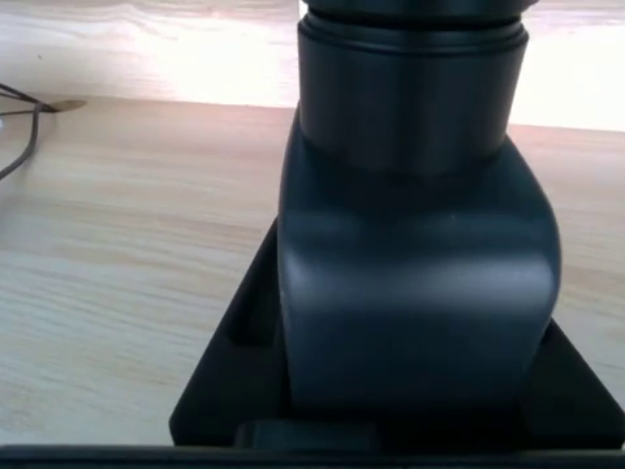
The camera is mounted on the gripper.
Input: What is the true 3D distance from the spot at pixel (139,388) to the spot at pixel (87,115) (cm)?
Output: I'd say 40.4 cm.
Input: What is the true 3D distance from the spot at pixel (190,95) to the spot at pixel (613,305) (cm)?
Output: I'd say 46.0 cm.
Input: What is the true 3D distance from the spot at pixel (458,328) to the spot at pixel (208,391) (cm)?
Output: I'd say 4.2 cm.
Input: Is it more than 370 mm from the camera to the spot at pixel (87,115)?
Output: Yes
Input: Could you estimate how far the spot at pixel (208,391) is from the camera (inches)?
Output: It's 2.9 in away.
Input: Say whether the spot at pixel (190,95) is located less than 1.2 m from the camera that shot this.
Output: Yes
